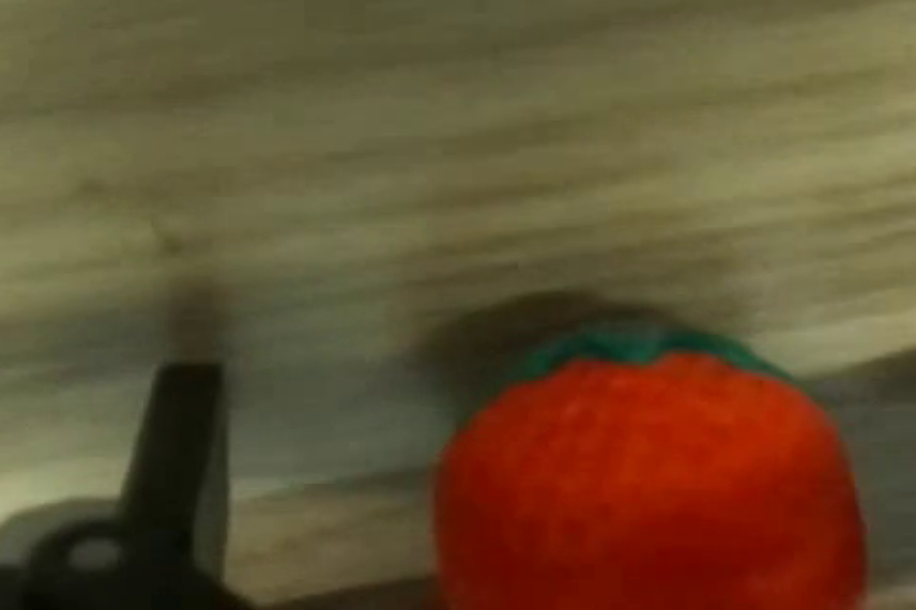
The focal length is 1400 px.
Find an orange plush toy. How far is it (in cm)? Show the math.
Position in the image: (653, 559)
Edge pixels: (432, 520), (858, 507)
Apparent size = √((858 − 432)² + (520 − 507)²) = 426 px
True size ≈ 4.4 cm
Depth = focal length × true size ÷ apparent size = 1400 × 4.4 ÷ 426 = 14.5 cm
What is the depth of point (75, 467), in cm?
17.1
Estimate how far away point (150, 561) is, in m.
0.114
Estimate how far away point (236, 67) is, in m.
0.147
